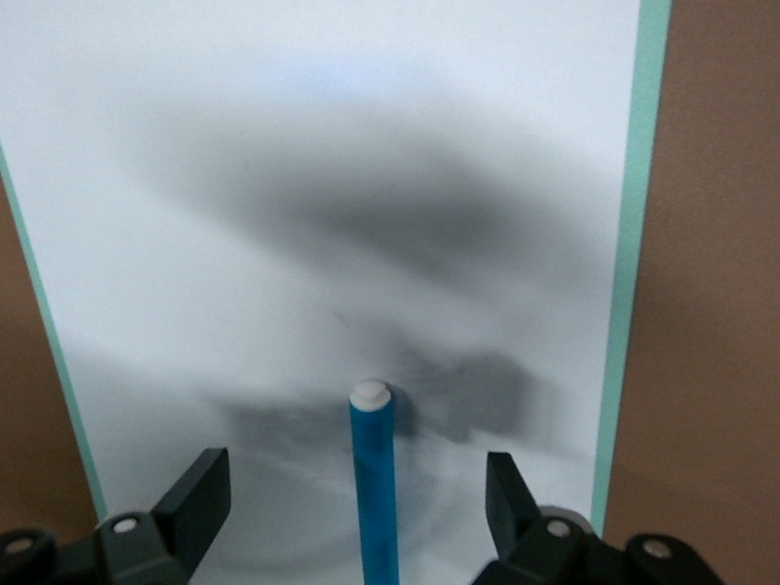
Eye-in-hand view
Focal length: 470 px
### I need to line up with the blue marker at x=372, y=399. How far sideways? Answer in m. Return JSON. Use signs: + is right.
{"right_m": 0.003}

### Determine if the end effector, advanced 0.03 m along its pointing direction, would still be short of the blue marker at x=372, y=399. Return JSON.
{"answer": false}

